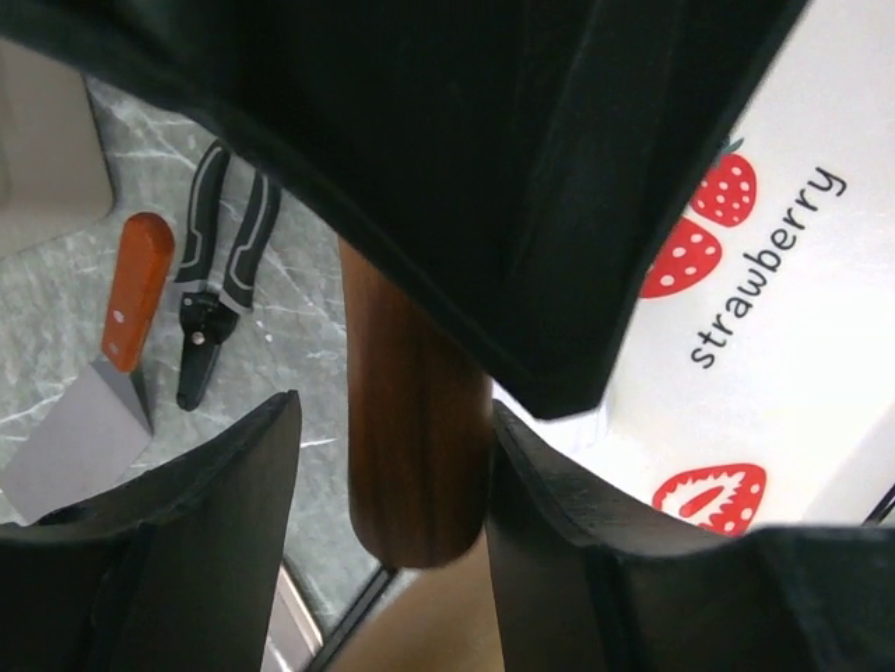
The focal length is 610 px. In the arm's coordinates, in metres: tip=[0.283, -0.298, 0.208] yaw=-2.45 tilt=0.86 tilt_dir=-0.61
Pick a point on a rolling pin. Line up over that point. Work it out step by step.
Rolling pin: pixel (421, 430)
Spot straight below the gripper: (389, 410)
Gap right in the image ≈ 0.019 m
Gap up in the image ≈ 0.005 m, ignoring height (the point only appears below the landing spot because of the viewpoint)
Image right, in the arm's axes = (cos(yaw), sin(yaw)) = (cos(-2.45), sin(-2.45)) = (-0.770, -0.638)
Image up, in the arm's axes = (-sin(yaw), cos(yaw)) = (0.638, -0.770)
Move = gap right × image right + gap up × image up = 0.019 × (-0.770, -0.638) + 0.005 × (0.638, -0.770) = (-0.011, -0.016) m
New position = tip + move = (0.283, -0.298) + (-0.011, -0.016) = (0.272, -0.314) m
Distance to move = √((-0.011)² + (-0.016)²) = 0.019 m
Lined up before moving (within 0.02 m)? 0.019 < 0.02, so yes
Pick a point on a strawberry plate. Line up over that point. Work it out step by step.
Strawberry plate: pixel (813, 357)
Spot straight below the gripper: (389, 410)
Gap right in the image ≈ 0.149 m
Gap up in the image ≈ 0.001 m
Image right, in the arm's axes = (cos(yaw), sin(yaw)) = (cos(-2.45), sin(-2.45)) = (-0.770, -0.638)
Image up, in the arm's axes = (-sin(yaw), cos(yaw)) = (0.638, -0.770)
Move = gap right × image right + gap up × image up = 0.149 × (-0.770, -0.638) + 0.001 × (0.638, -0.770) = (-0.114, -0.096) m
New position = tip + move = (0.283, -0.298) + (-0.114, -0.096) = (0.169, -0.394) m
Distance to move = √((-0.114)² + (-0.096)²) = 0.149 m
Lined up before moving (within 0.02 m)? 0.149 ≥ 0.02, so no
